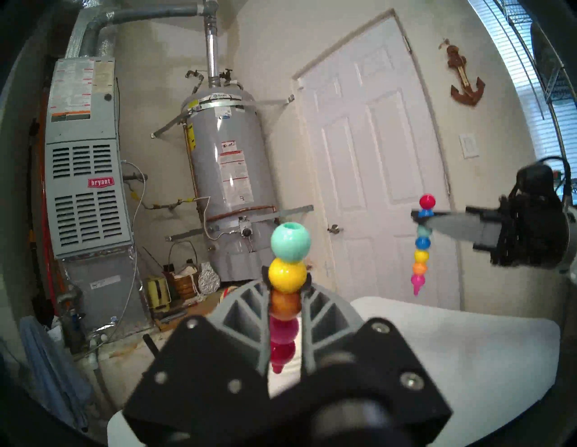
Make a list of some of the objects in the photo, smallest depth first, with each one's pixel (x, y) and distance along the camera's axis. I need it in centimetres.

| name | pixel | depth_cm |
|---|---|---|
| brown anchor decoration | [471, 97] | 79.3 |
| white light switch | [469, 147] | 87.2 |
| white door | [375, 147] | 125.8 |
| wicker basket | [184, 286] | 135.9 |
| gray water heater | [225, 145] | 151.1 |

